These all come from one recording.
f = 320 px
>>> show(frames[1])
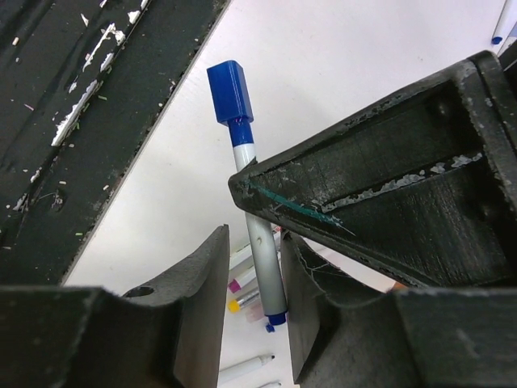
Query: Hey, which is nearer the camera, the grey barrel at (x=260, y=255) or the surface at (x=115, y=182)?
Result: grey barrel at (x=260, y=255)
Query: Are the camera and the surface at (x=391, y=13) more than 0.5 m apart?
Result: No.
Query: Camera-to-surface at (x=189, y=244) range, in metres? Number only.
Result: 0.243
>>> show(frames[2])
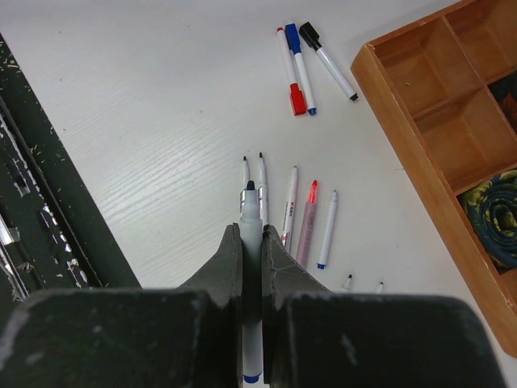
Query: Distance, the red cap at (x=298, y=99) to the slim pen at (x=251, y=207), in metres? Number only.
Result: 0.258
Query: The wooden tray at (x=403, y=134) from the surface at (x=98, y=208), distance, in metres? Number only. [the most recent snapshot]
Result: 0.331
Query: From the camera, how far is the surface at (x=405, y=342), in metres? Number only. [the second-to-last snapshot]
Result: 0.033
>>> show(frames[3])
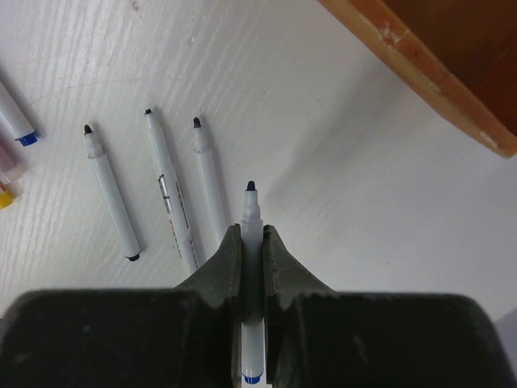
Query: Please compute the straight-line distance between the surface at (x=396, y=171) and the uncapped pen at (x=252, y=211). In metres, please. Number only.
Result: 0.093
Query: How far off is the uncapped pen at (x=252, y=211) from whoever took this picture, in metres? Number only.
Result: 0.119
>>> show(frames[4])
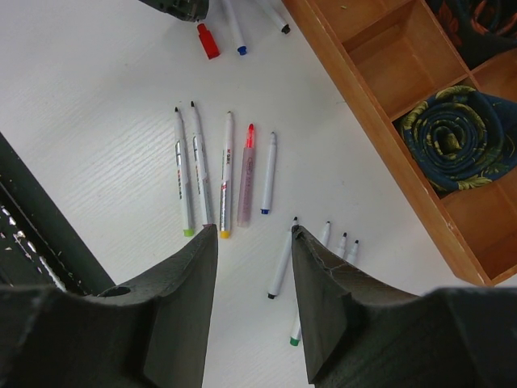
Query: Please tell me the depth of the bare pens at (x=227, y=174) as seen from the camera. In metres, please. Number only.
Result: 0.319
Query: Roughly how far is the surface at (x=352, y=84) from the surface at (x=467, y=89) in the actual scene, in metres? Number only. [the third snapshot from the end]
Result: 0.115
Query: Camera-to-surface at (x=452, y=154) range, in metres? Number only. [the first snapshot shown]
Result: 0.086
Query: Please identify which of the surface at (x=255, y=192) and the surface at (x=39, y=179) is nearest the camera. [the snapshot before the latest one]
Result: surface at (x=255, y=192)
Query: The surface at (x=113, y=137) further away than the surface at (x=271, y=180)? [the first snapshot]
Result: Yes.
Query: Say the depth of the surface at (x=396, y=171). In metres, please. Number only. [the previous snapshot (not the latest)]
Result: 0.168
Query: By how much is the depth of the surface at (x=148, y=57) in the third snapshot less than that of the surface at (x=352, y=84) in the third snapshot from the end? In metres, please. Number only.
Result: 0.218
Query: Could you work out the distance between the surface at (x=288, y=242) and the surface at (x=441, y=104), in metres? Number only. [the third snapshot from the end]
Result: 0.205
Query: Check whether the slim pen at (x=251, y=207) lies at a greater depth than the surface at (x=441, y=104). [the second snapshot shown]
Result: No.
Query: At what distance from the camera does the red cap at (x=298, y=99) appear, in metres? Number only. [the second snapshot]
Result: 0.345
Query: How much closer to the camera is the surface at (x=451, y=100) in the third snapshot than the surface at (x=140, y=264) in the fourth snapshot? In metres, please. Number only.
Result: 0.226
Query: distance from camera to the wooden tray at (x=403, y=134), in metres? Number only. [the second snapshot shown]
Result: 0.317
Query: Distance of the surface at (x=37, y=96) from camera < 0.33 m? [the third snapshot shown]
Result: Yes.
